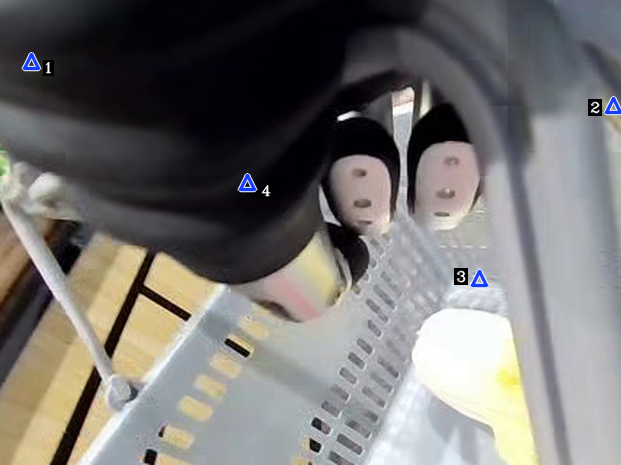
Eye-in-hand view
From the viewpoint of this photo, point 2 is 7 centimeters away.
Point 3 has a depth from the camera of 38 centimeters.
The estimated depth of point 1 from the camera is 5 centimeters.
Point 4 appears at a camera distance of 6 centimeters.
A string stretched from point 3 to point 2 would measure 33 centimeters.
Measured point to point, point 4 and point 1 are 3 centimeters apart.
